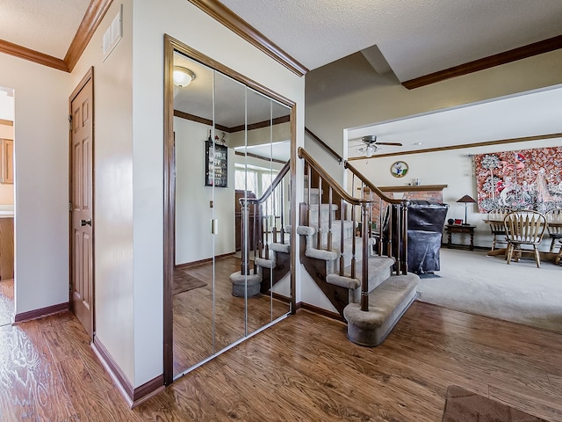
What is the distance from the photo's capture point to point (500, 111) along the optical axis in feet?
13.7

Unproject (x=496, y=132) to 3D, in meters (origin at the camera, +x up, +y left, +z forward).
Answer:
(1.70, -4.65, 5.37)

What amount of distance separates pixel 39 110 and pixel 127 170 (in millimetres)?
1759

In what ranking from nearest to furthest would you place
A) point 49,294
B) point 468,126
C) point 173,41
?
point 173,41 → point 49,294 → point 468,126

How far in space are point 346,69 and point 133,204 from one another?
3.22 m

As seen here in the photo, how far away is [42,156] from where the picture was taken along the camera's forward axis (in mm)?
2295

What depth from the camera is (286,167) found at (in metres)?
2.39

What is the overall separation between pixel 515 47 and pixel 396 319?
2.74 m

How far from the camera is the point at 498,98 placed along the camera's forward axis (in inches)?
98.7

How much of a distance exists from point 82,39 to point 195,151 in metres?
1.35

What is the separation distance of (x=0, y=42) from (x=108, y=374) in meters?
2.67

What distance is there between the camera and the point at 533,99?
370 centimetres

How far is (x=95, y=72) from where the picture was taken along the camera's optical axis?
1.79 metres

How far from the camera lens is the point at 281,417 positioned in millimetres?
1252

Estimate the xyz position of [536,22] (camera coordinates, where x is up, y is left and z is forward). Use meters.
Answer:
(1.50, -2.04, 1.98)

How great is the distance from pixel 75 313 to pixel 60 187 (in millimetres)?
1202

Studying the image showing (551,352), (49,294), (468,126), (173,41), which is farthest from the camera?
(468,126)

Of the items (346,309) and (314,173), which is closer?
(346,309)

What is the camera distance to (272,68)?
221cm

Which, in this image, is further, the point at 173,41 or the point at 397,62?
the point at 397,62

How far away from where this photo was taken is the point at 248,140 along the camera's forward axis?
2.05 metres

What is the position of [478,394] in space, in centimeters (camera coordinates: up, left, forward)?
(-103, -111, 140)

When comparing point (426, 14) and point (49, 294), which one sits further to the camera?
point (49, 294)
